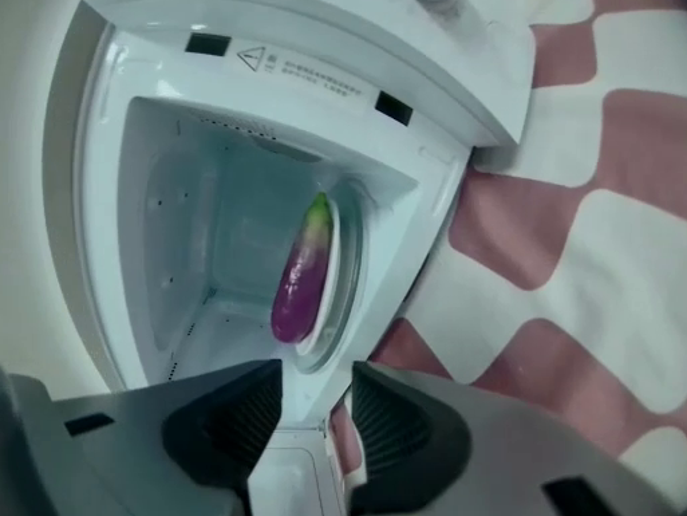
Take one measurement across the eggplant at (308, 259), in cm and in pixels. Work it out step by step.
True span: about 16.0 cm
Opposite edges: (285, 343), (326, 198)
Span in the image = sqrt((326 - 285)^2 + (343 - 198)^2) = 151 px
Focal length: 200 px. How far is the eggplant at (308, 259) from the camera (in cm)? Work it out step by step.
Distance from the camera = focal length * true span / span in the image = 200 * 16.0 / 151 = 21.2 cm
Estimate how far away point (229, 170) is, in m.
0.312
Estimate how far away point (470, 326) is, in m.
0.111
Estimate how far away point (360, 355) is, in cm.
17.7
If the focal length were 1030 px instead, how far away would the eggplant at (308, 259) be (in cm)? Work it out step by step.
Distance from the camera = focal length * true span / span in the image = 1030 * 16.0 / 151 = 109.1 cm
